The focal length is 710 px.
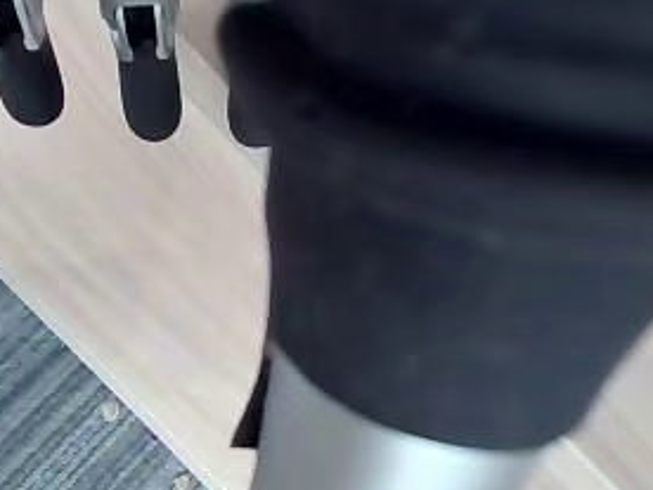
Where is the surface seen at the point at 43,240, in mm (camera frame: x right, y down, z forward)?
(-208, -4, 509)

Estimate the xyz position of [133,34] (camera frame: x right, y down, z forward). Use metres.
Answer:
(-0.039, -0.043, 0.143)

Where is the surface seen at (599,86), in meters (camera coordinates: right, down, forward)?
(0.016, -0.009, 0.046)

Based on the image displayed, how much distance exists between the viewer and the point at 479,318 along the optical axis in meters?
0.053

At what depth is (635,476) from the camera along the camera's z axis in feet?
0.564

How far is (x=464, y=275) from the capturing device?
0.168 ft

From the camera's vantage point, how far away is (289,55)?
5.4 cm

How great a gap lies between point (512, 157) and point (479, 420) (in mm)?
22

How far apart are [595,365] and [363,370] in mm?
17

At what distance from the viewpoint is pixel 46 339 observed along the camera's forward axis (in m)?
0.549

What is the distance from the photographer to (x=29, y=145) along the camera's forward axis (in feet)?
1.697

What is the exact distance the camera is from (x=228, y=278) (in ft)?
1.826

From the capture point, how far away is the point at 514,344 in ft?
0.178

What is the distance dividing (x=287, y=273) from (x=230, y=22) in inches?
0.83

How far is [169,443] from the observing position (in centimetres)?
54.5

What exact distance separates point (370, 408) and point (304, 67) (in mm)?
27
